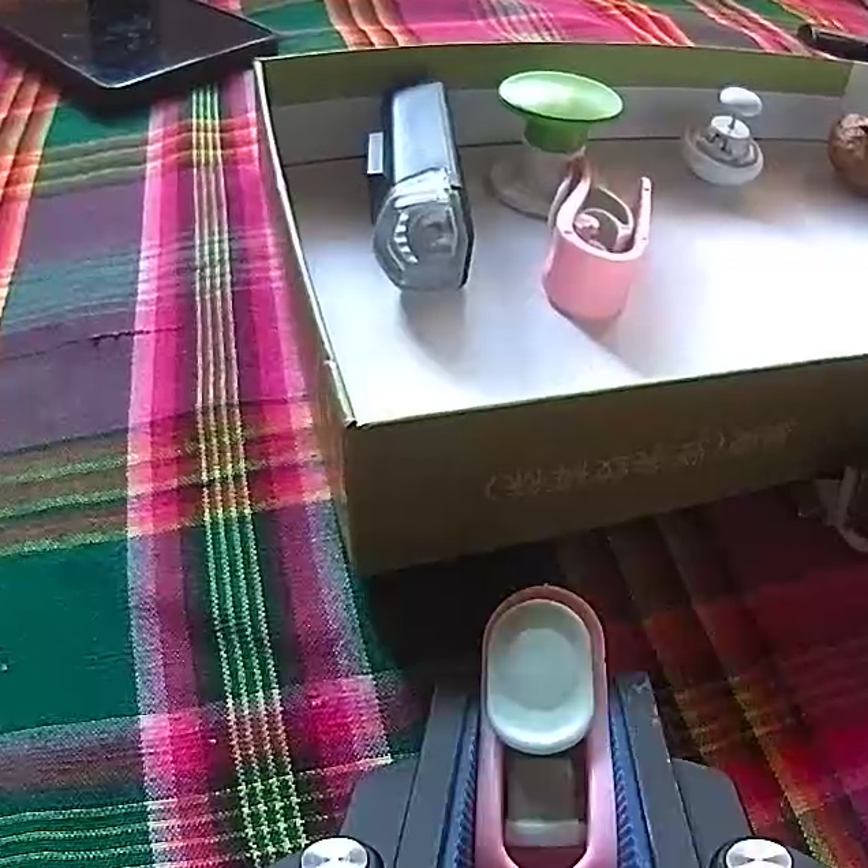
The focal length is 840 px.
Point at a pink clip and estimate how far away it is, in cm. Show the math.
Location: (597, 238)
Edges: (550, 228), (642, 259)
Apparent size = sqrt((642 - 550)^2 + (259 - 228)^2) = 97 px
Real size: about 2.1 cm
Depth = focal length * real size / apparent size = 840 * 2.1 / 97 = 18.2 cm
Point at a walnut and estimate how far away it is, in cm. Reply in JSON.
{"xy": [863, 146], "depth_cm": 24.2}
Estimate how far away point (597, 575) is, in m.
0.150
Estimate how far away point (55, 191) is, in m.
0.208
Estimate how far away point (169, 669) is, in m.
0.126
